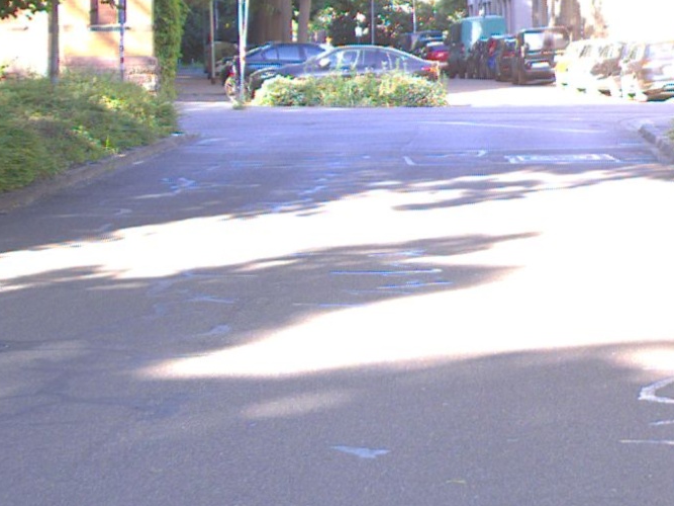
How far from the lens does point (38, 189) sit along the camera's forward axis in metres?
35.2

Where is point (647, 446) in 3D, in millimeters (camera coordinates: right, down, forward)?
(1196, 743, 13366)

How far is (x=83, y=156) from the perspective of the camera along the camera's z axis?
128 ft

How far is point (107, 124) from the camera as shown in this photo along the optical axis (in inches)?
1634

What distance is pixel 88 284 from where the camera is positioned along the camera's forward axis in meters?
22.9

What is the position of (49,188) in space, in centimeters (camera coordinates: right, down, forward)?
(-294, -65, 3567)

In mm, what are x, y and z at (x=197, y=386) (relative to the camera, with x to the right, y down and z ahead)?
(-629, 594, 15768)

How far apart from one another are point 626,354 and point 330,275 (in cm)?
614

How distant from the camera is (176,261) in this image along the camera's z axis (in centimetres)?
2502

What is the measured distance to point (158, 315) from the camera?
19957mm

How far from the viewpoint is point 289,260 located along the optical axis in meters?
24.6

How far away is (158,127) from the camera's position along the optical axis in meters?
46.8

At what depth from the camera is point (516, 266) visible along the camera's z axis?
24.0 m

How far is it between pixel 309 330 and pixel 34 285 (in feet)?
15.2
